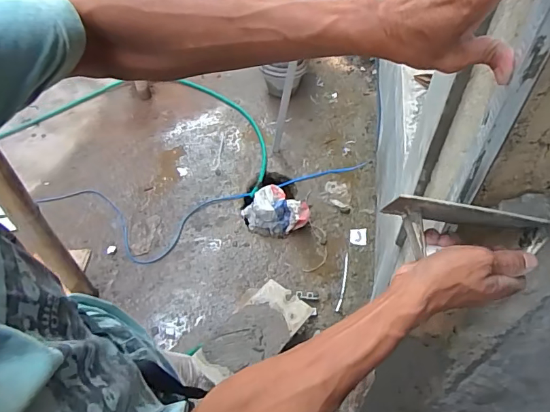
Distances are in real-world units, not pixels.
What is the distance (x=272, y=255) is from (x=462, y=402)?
0.922 meters

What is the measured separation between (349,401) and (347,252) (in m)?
0.575

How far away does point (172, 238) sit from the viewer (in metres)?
1.758

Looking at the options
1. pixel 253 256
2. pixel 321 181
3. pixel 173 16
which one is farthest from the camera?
pixel 321 181

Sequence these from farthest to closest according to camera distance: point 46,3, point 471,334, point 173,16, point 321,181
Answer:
point 321,181 > point 471,334 > point 173,16 > point 46,3

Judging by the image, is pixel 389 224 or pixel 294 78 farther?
pixel 294 78

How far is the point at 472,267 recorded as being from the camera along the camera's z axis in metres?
0.375

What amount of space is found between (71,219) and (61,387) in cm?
173.2

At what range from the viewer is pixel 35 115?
223.7cm

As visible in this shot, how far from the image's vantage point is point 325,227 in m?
1.817

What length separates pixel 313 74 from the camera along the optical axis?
8.193ft

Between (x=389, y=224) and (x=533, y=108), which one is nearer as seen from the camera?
(x=533, y=108)

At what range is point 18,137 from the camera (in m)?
2.162

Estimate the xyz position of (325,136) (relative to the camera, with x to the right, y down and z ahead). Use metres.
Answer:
(0.256, -0.351, 2.169)

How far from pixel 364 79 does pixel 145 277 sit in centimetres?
162.3

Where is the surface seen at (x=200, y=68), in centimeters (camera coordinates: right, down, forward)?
(-6.5, -12.3, 38.6)

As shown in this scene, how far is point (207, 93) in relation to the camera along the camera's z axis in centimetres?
239.1

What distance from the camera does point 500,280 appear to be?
390 mm

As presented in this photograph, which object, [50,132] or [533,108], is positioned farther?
[50,132]

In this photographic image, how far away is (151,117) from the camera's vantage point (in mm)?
2213

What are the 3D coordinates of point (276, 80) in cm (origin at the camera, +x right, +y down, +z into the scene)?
(0.8, -63.3, 217.0)

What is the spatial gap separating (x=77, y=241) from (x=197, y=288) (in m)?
0.535

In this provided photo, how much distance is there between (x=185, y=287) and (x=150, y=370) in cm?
117.9
